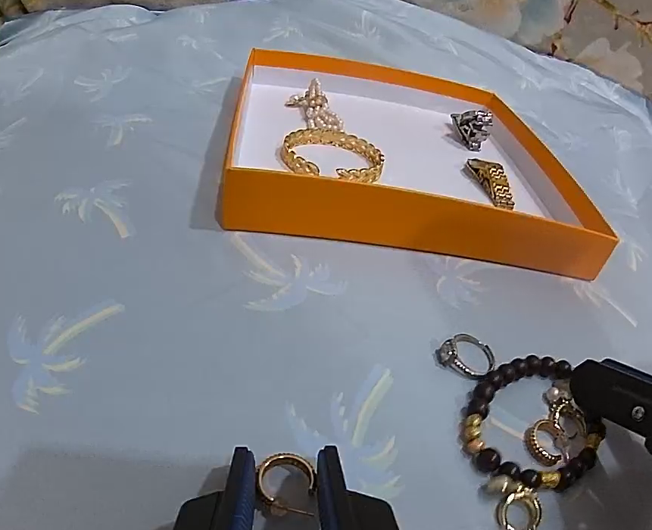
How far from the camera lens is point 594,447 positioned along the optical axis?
146 millimetres

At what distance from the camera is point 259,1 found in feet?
1.53

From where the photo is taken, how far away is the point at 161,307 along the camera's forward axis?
6.41 inches

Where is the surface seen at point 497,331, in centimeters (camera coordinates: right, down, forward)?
(7.4, 2.6, 18.9)

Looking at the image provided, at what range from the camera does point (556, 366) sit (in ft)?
0.58

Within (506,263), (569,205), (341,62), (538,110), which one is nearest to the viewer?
(506,263)

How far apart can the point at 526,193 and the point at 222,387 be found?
0.824 feet

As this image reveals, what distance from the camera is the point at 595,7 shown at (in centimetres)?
46.8

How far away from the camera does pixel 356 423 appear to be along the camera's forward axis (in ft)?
0.46

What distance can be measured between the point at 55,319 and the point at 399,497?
133 mm

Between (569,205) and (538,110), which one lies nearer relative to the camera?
(569,205)

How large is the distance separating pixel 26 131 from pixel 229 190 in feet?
0.59

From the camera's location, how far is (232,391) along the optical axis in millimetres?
141

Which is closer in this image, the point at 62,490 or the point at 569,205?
the point at 62,490

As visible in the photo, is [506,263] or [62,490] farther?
[506,263]

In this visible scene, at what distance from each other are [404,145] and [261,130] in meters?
0.10

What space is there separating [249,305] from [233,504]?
9.5cm

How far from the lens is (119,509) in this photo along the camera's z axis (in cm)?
10.3

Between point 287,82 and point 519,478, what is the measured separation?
0.32 metres

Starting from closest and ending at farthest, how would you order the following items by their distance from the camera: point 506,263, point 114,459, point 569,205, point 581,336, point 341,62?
point 114,459, point 581,336, point 506,263, point 569,205, point 341,62

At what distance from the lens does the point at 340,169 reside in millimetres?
255

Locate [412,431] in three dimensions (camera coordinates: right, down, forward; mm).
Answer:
(29, 53, 142)

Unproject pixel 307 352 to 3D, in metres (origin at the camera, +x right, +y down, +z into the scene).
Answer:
(-0.006, 0.030, 0.160)
